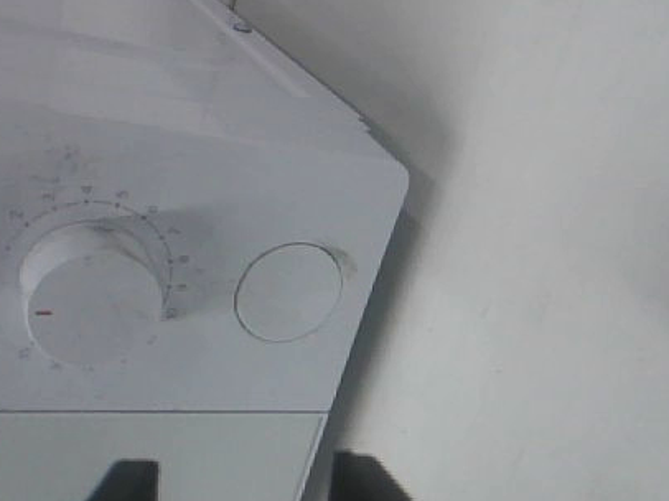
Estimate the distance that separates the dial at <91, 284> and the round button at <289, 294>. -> Roughly 67 millimeters.
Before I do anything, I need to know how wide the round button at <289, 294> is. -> Roughly 35 millimeters.
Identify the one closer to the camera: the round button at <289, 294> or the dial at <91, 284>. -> The dial.
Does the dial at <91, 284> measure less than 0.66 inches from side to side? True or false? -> False.
